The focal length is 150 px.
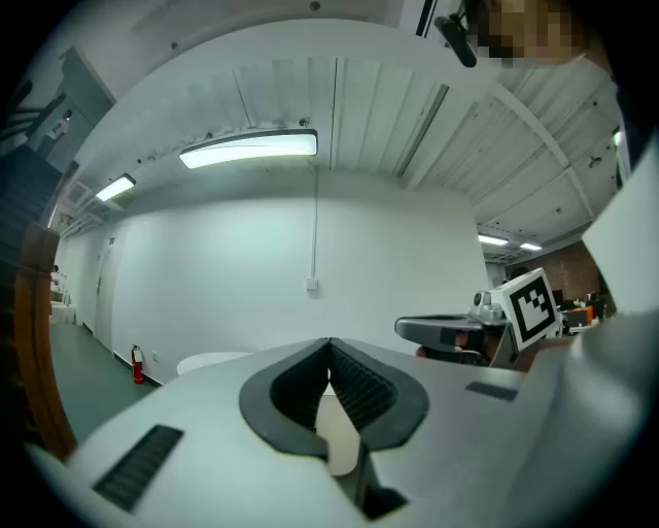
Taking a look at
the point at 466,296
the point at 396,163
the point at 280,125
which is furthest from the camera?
the point at 396,163

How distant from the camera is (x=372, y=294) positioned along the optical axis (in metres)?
1.266

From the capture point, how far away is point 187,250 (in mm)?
1313

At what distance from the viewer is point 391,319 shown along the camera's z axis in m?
1.219

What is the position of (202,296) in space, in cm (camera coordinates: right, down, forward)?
(-119.3, 32.0, 120.6)

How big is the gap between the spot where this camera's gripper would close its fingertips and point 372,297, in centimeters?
122.7

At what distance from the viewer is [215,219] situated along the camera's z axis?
140.6cm

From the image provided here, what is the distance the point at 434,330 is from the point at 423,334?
0.014 meters

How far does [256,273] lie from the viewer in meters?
1.276

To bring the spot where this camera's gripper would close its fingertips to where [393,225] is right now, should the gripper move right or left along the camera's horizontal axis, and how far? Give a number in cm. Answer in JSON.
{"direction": "right", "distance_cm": 62.8}

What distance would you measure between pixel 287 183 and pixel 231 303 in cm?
132.5

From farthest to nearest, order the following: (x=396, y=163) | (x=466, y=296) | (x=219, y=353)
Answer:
(x=396, y=163)
(x=466, y=296)
(x=219, y=353)

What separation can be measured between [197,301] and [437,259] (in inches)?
93.48

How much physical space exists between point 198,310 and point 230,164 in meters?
1.624

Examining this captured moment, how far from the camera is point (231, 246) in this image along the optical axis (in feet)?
4.372

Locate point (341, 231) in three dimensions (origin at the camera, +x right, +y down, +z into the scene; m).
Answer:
(0.112, -0.284, 1.398)

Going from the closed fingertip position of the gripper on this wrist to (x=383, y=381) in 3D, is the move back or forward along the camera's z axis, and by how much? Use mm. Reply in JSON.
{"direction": "back", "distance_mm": 57}

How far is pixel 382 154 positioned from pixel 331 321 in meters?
1.698

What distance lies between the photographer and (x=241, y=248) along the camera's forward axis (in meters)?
1.331

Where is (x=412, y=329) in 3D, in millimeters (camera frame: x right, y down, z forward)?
(99, 80, 163)

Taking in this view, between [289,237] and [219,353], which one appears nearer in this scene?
[219,353]

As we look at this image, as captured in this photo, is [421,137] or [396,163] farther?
[396,163]

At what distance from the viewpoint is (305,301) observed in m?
1.234

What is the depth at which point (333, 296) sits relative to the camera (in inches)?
49.26

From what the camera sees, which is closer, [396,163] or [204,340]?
[204,340]

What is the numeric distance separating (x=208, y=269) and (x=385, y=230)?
174.5 centimetres

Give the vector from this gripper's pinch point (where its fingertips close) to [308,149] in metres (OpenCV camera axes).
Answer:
(-0.159, -0.883, 0.870)
